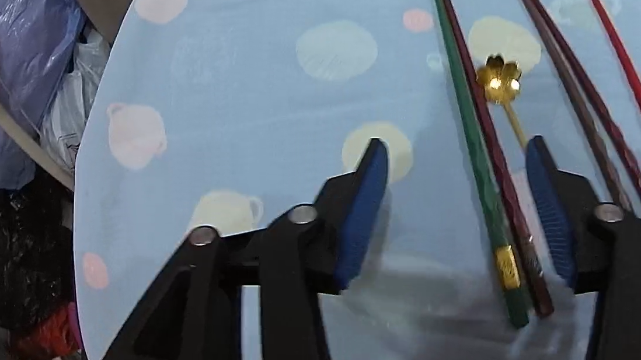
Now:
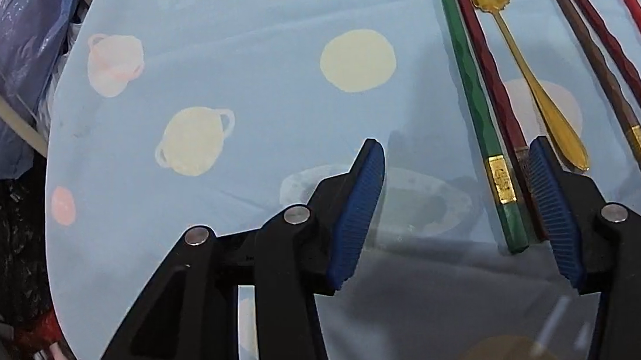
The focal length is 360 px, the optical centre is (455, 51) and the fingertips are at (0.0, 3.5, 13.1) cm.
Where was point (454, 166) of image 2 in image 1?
[466, 258]
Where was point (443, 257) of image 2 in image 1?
[453, 329]
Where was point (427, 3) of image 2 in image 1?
[441, 95]
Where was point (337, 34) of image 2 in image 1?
[356, 127]
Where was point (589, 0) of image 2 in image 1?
[594, 85]
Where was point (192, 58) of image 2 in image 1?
[215, 139]
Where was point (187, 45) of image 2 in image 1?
[209, 125]
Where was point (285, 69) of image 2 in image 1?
[308, 160]
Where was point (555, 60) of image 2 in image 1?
[560, 153]
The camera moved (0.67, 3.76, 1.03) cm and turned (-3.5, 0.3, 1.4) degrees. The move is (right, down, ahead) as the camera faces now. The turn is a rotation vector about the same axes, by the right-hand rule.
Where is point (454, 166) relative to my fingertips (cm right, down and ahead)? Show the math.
Same point in image 1: (466, 258)
Lens distortion: too large to triangulate
Estimated depth ≈ 14.1 cm
Right of the camera ≈ 0.0 cm
Down from the camera ≈ 4.7 cm
Offset = (right, down, depth) - fingertips = (0.0, 4.7, 14.1) - (0.0, 3.5, 13.1) = (0.0, 1.2, 1.0) cm
Between the fingers? maybe
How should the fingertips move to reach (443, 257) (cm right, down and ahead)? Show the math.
Same point in image 1: (453, 329)
Lens distortion: too large to triangulate
Estimated depth ≈ 11.8 cm
Right of the camera ≈ -0.4 cm
Down from the camera ≈ 7.7 cm
Offset = (right, down, depth) - fingertips = (-0.4, 7.7, 11.8) - (0.0, 3.5, 13.1) = (-0.4, 4.2, -1.3) cm
Between the fingers? no
